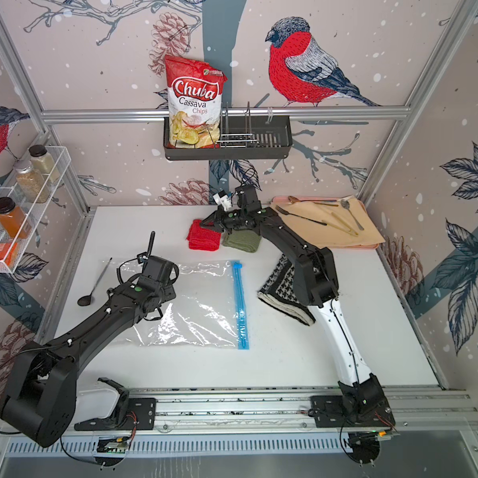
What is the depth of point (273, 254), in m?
1.082
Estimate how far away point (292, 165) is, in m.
1.167
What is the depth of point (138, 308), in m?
0.587
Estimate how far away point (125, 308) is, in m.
0.567
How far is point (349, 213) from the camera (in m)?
1.202
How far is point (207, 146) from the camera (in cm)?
92.0
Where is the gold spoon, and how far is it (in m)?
(292, 199), 1.247 m
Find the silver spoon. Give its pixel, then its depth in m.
(345, 203), 1.228 m
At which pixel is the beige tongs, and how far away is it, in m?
(350, 229), 1.145 m
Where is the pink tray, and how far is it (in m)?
(287, 198), 1.250 m
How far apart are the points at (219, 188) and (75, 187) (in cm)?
58.7
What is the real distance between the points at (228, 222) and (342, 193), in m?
0.614
